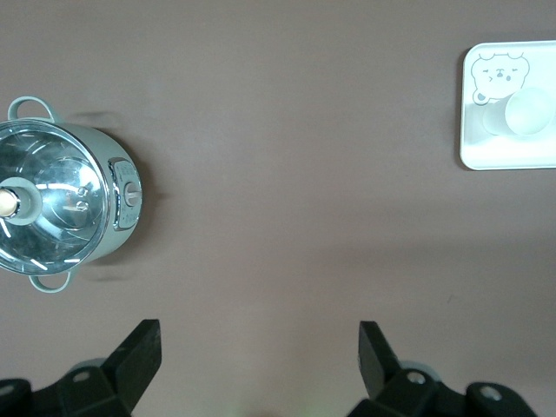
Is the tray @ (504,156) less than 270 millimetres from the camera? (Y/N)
N
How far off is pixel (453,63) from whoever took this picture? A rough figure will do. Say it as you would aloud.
Six hundred two millimetres
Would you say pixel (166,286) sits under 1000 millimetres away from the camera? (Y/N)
Y
